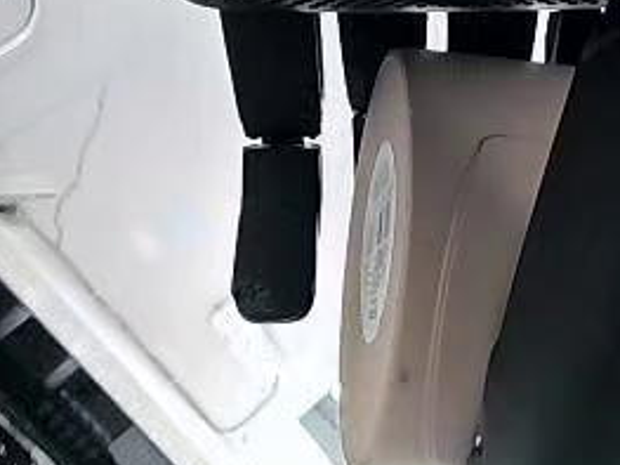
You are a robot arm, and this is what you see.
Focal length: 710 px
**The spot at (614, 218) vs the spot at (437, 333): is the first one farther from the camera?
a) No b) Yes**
a

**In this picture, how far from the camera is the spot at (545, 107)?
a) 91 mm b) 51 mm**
a

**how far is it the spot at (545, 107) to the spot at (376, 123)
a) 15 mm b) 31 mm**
b

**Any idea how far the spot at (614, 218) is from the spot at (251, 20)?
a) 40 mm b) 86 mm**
b

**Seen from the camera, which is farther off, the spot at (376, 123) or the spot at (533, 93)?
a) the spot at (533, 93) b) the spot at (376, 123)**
b

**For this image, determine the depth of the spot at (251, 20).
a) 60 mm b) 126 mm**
b

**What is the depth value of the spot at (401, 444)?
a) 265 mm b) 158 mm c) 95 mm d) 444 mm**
c

